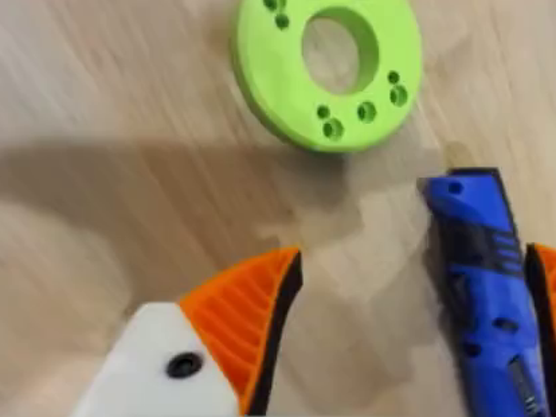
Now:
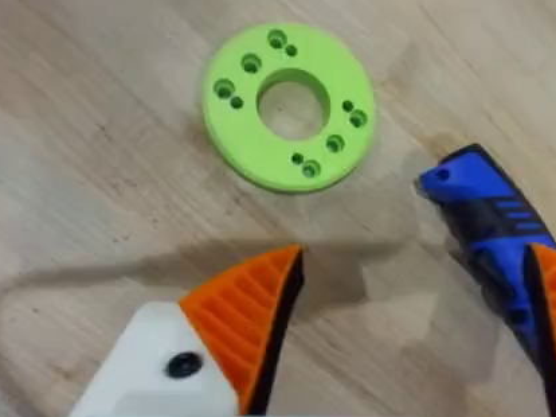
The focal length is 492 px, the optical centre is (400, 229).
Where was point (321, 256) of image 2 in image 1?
[302, 223]
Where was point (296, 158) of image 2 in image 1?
[321, 110]
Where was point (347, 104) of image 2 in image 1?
[393, 75]
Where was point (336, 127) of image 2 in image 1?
[374, 94]
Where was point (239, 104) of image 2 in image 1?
[284, 24]
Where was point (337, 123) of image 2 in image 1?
[377, 91]
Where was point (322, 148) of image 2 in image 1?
[352, 112]
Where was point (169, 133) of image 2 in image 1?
[185, 23]
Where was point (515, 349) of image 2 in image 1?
[449, 376]
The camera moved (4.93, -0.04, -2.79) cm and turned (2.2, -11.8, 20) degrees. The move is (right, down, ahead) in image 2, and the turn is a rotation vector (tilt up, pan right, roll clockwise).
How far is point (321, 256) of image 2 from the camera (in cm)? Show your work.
Same point in image 1: (302, 223)
Lens distortion: small
Corrected for the turn = (302, 223) rotated by (-2.2, 11.8, -20) degrees = (410, 257)
Disparity in x = 410 − 321 = 89 px
Pixels from centre = 410 − 400 = 10 px
Depth = (focal length × move right − pixels from centre × move ahead) ÷ disparity = (492 × 4.93 − 10 × (-2.79)) ÷ 89 = (2425.56 − (-27.9)) ÷ 89 = 2453.46 ÷ 89 = 27.6 cm
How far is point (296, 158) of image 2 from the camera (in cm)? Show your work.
Same point in image 1: (321, 110)
Lens distortion: small
Corrected for the turn = (321, 110) rotated by (-2.2, 11.8, -20) degrees = (390, 148)
Disparity in x = 390 − 296 = 94 px
Pixels from centre = 390 − 400 = -10 px
Depth = (focal length × move right − pixels from centre × move ahead) ÷ disparity = (492 × 4.93 − (-10) × (-2.79)) ÷ 94 = (2425.56 − 27.9) ÷ 94 = 2397.66 ÷ 94 = 25.5 cm
